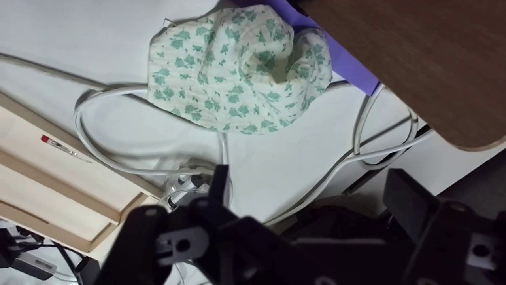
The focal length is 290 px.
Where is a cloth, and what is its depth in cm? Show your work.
Location: (221, 75)
Opposite edges: (148, 69), (331, 69)
Size in pixels = 331 - 148 = 183 px
Actual size ≈ 24.1 cm
Distance = focal length · actual size / size in pixels = 290 · 24.1 / 183 = 38.2 cm
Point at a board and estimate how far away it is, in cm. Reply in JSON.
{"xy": [455, 52], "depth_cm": 20.5}
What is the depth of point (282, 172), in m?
0.52
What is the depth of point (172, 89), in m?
0.41
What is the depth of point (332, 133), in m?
0.48
